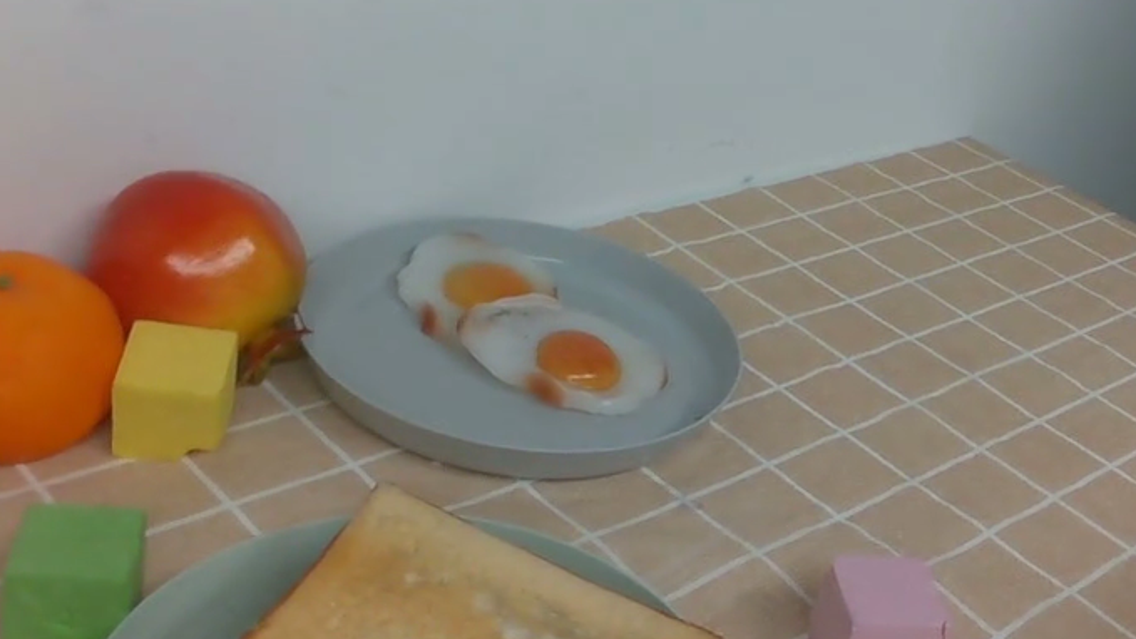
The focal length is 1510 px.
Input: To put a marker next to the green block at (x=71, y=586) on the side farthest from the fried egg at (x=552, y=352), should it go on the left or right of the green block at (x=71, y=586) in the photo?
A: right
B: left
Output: B
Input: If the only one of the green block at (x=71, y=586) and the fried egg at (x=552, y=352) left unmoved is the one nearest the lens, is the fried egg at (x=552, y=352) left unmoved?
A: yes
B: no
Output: B
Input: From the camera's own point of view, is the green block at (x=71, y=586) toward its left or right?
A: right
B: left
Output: B
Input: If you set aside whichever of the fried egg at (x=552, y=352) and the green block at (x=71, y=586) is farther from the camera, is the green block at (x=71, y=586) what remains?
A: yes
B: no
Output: A
